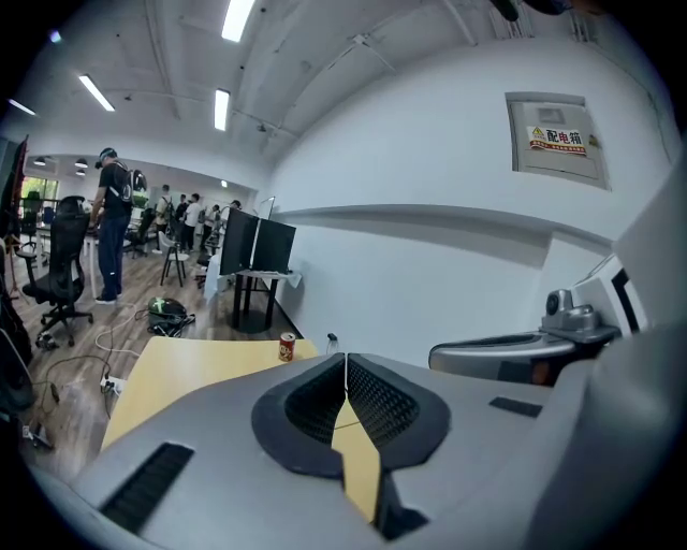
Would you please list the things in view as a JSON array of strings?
["gripper", "table", "can", "office chair", "stool", "black screens", "people", "backpack", "cables", "ceiling lights", "wall panel with a sign"]
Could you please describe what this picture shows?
A wide-angle view from a gripper looks out over a light wooden table in a workspace, with people, chairs and screens in the background.
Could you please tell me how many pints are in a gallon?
8 pints
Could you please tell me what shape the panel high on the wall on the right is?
The panel is roughly rectangular.
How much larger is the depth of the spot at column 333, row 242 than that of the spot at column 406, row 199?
approximately 0.722 m
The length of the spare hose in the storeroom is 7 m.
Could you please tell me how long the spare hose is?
7 m
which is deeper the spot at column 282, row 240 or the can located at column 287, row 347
the spot at column 282, row 240
